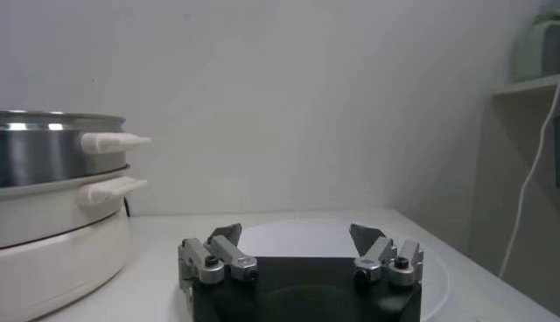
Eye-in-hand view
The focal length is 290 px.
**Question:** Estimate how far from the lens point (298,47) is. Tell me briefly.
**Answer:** Point (298,47) is at a depth of 65.1 cm.

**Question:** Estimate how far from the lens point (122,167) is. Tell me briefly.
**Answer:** Point (122,167) is at a depth of 40.5 cm.

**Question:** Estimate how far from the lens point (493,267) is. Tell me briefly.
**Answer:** Point (493,267) is at a depth of 73.3 cm.

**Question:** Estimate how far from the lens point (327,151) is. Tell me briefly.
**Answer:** Point (327,151) is at a depth of 68.5 cm.

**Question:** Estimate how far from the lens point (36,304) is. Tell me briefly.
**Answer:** Point (36,304) is at a depth of 29.9 cm.

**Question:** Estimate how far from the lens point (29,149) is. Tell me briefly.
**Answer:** Point (29,149) is at a depth of 28.3 cm.

